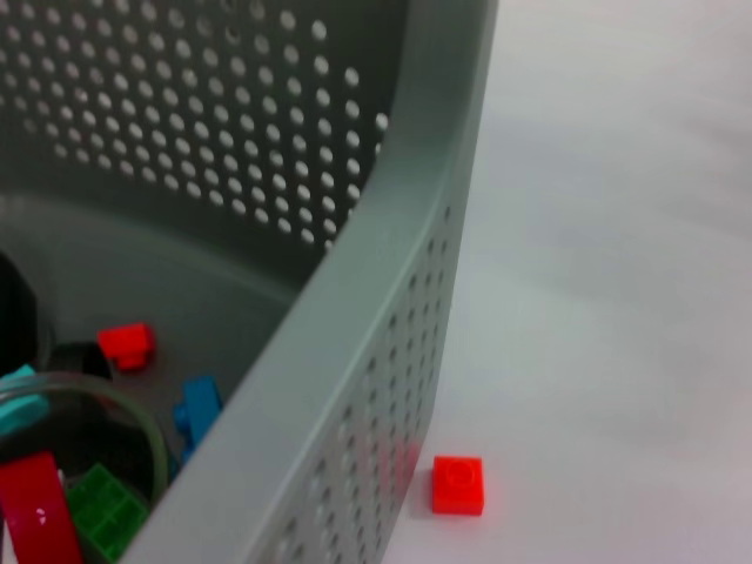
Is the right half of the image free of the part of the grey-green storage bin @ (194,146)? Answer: yes
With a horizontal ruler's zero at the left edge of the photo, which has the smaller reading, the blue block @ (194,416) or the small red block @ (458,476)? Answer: the blue block
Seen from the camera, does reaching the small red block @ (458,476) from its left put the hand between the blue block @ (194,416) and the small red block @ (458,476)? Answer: yes
